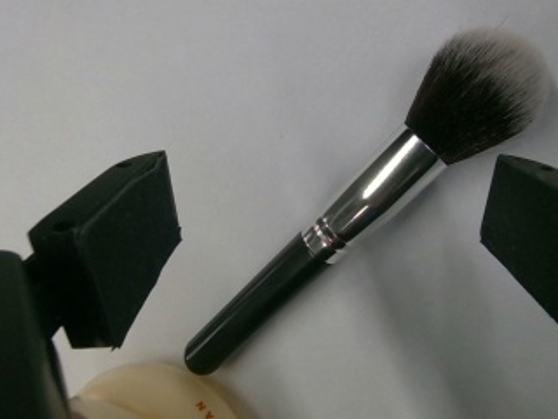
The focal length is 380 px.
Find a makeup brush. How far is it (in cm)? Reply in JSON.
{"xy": [482, 93], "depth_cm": 10.3}
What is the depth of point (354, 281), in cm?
14.4
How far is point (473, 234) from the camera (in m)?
0.13
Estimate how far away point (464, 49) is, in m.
0.10
